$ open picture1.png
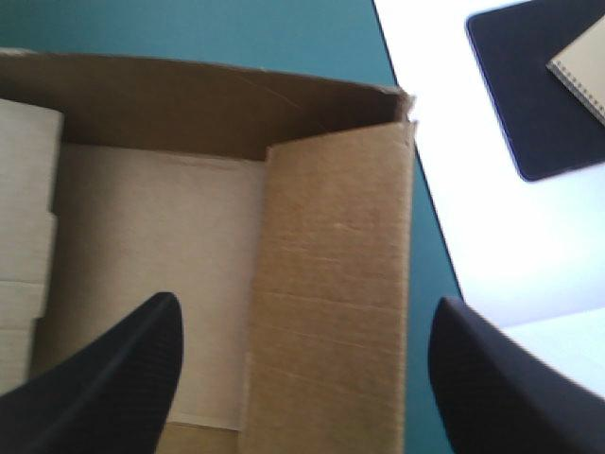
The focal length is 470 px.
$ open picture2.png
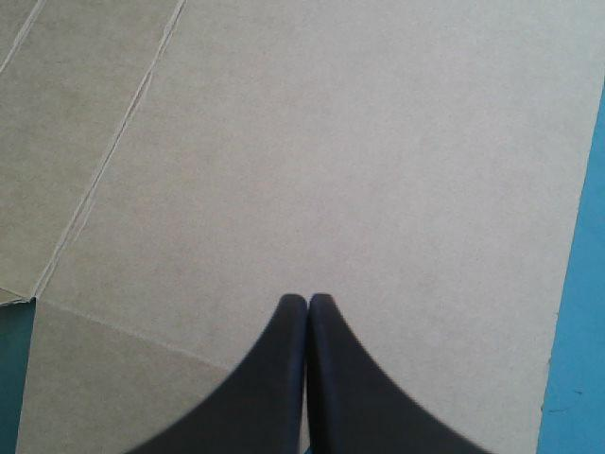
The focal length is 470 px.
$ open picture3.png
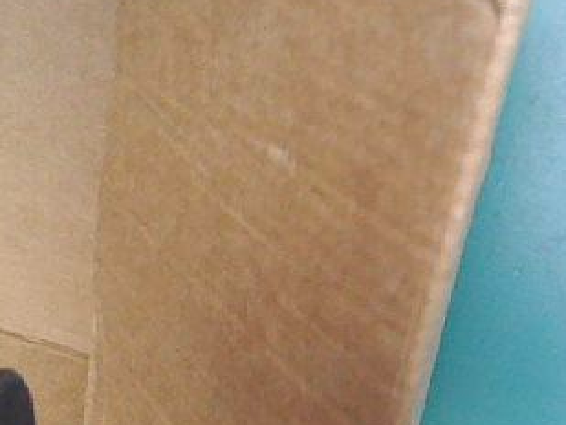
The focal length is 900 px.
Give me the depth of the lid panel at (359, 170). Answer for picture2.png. 0.288m
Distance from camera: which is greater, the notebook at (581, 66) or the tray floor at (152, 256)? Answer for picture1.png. The notebook
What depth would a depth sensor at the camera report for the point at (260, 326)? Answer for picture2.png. 0.262m
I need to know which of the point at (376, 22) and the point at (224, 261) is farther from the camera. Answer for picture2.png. The point at (376, 22)
